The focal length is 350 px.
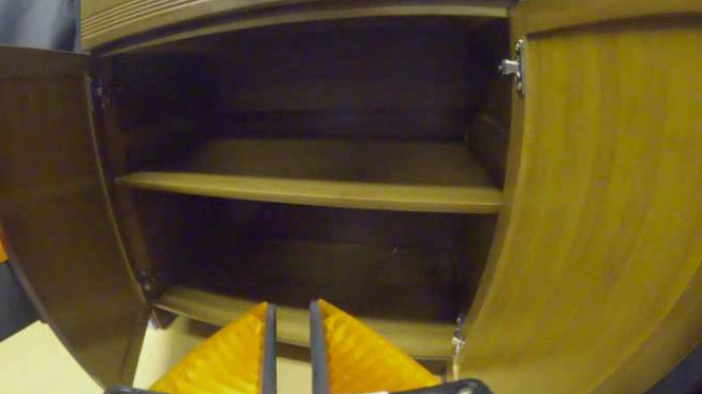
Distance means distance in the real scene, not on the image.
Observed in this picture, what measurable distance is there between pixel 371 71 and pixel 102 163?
15.73 inches

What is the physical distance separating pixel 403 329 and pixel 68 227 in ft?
1.484

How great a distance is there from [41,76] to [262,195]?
275mm

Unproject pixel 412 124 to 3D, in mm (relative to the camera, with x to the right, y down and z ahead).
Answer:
(97, -123, 497)

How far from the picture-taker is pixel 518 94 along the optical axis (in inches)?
9.51

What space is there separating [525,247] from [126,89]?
48.1 cm

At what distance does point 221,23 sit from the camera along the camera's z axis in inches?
9.84

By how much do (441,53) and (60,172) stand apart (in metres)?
0.515

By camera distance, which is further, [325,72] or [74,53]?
[325,72]

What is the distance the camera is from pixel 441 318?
46.6cm

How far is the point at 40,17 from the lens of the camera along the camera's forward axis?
0.371 meters

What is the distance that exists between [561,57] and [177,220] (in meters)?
0.556

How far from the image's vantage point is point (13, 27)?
1.066 feet

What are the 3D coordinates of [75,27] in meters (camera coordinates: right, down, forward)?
(-0.571, -0.408, 0.451)

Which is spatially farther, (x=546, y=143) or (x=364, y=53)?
(x=364, y=53)

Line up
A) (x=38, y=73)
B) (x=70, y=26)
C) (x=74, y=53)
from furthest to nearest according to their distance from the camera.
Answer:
(x=70, y=26)
(x=74, y=53)
(x=38, y=73)

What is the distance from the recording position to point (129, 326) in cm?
34.9

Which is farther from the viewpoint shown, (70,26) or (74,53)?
(70,26)

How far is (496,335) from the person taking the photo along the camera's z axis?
28.3cm

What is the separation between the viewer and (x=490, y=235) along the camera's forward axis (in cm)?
35.3

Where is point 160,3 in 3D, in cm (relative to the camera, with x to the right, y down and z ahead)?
(-17.7, -21.4, 23.8)

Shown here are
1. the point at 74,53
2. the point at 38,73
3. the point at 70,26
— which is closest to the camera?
the point at 38,73

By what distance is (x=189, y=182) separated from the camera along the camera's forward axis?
36.2 centimetres
